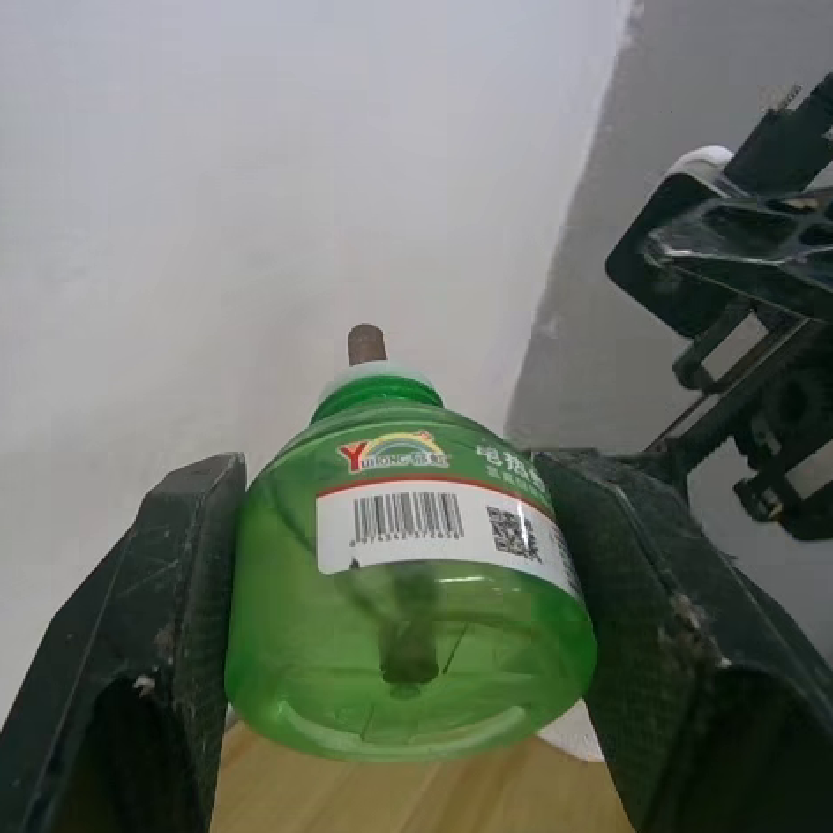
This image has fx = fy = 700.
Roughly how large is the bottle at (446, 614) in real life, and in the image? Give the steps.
Actual span: about 4.4 cm
Edges: (251, 487), (576, 700)
Span in pixels = sqrt((576 - 251)^2 + (700 - 487)^2) = 389 px
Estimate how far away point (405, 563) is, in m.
0.065
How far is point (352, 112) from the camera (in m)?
0.267
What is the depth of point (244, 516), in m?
0.083
